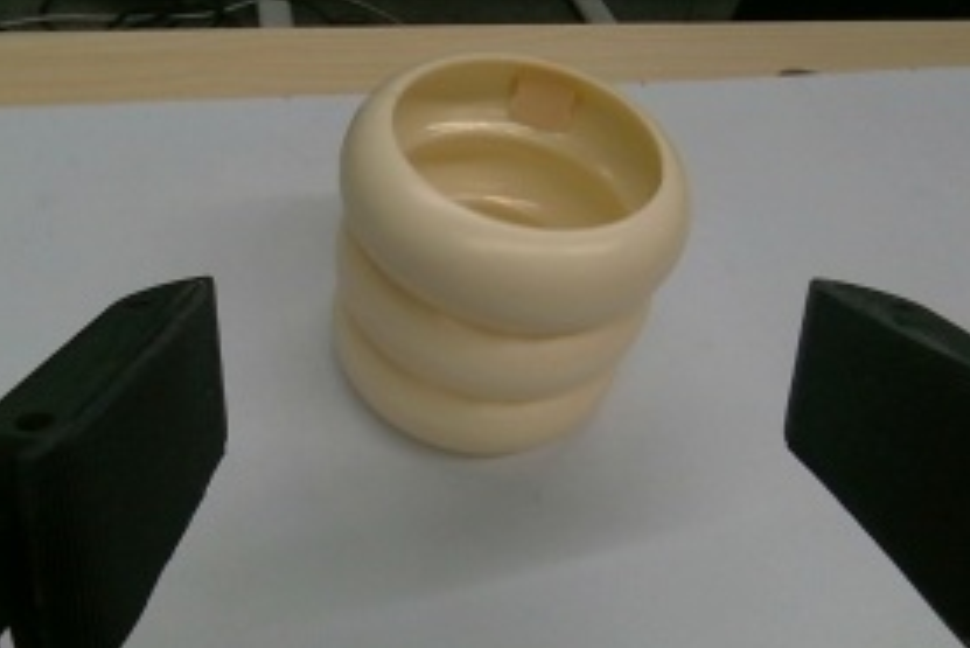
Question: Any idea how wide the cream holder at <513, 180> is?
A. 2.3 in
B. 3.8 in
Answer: B

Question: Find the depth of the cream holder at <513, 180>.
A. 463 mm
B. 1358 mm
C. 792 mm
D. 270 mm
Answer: D

